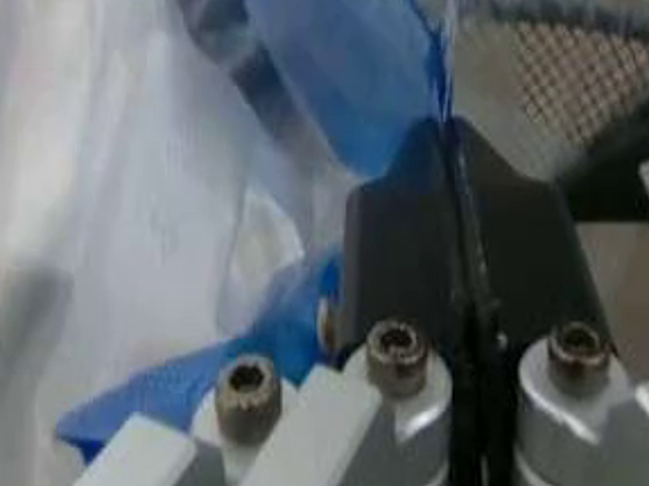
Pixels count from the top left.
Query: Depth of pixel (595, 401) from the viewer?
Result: Approx. 8.8 centimeters.
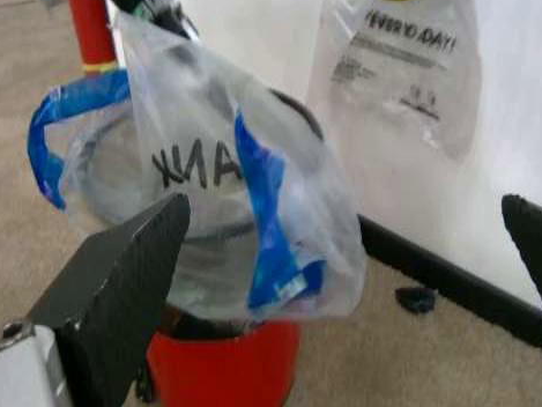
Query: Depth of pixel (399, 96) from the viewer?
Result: Approx. 53.4 centimeters.
